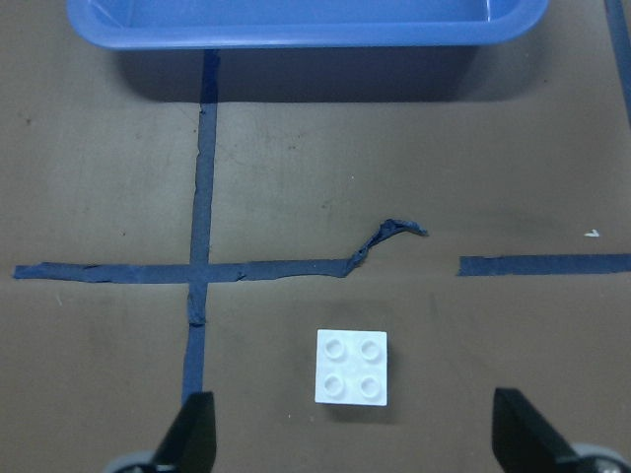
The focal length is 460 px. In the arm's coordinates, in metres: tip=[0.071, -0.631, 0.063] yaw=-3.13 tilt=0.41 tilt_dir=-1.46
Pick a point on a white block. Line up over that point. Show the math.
White block: pixel (351, 359)
Going straight down, the gripper lands at: (350, 399)
Gap right in the image ≈ 0.000 m
Gap up in the image ≈ 0.017 m
Image right, in the arm's axes = (cos(yaw), sin(yaw)) = (cos(-3.13), sin(-3.13)) = (-1.000, -0.012)
Image up, in the arm's axes = (-sin(yaw), cos(yaw)) = (0.012, -1.000)
Move = gap right × image right + gap up × image up = 0.000 × (-1.000, -0.012) + 0.017 × (0.012, -1.000) = (0.000, -0.017) m
Goal = tip + move = (0.071, -0.631) + (0.000, -0.017) = (0.071, -0.648) m
Distance to move = √(0.000² + (-0.017)²) = 0.017 m
Lined up already (within 0.02 m)? 0.017 < 0.02, so yes
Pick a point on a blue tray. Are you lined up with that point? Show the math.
Blue tray: pixel (110, 24)
Going straight down, the gripper lands at: (350, 399)
Gap right in the image ≈ -0.132 m
Gap up in the image ≈ 0.208 m
Image right, in the arm's axes = (cos(yaw), sin(yaw)) = (cos(-3.13), sin(-3.13)) = (-1.000, -0.012)
Image up, in the arm's axes = (-sin(yaw), cos(yaw)) = (0.012, -1.000)
Move = gap right × image right + gap up × image up = -0.132 × (-1.000, -0.012) + 0.208 × (0.012, -1.000) = (0.134, -0.206) m
Goal = tip + move = (0.071, -0.631) + (0.134, -0.206) = (0.205, -0.837) m
Distance to move = √(0.134² + (-0.206)²) = 0.246 m
Lined up (within 0.02 m)? 0.246 ≥ 0.02, so no
